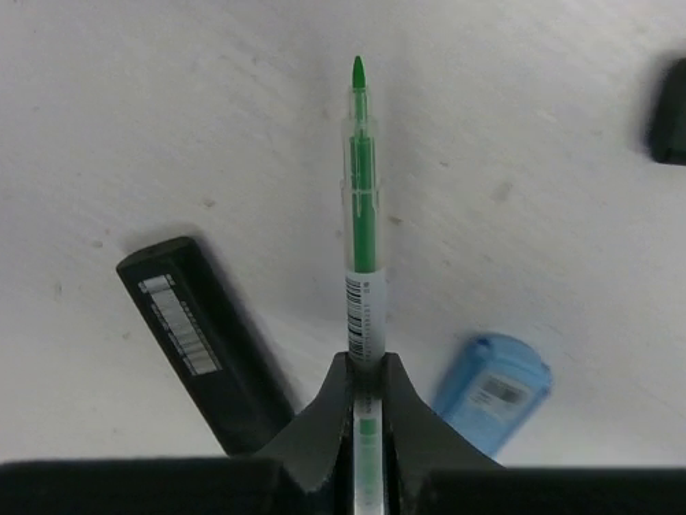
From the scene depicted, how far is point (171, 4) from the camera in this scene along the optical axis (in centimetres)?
12.5

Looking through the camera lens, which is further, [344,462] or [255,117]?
[255,117]

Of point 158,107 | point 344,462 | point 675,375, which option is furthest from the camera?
point 675,375

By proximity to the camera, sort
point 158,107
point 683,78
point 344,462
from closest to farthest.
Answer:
point 344,462 → point 683,78 → point 158,107

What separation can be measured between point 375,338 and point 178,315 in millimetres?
58

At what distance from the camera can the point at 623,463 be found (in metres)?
0.186

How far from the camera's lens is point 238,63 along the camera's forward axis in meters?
0.130

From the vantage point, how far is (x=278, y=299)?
0.161m

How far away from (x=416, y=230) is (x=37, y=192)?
0.102 metres

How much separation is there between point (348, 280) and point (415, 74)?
0.051m

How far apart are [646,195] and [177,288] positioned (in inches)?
5.01

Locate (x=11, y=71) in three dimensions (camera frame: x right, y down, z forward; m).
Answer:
(-0.079, -0.044, 0.135)

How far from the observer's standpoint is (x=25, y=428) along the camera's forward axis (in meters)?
0.195

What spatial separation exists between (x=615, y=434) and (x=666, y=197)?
89mm

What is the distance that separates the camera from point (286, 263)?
0.155m

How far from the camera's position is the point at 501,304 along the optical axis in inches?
6.17

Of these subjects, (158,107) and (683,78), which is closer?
(683,78)

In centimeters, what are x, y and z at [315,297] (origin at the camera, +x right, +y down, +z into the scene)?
(-0.8, 1.2, 16.0)

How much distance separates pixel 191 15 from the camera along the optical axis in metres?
0.126

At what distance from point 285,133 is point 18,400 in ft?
0.447

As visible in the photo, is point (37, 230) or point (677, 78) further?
point (37, 230)

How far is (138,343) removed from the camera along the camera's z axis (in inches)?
6.80

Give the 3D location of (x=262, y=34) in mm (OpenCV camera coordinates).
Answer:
(-18, -51, 126)
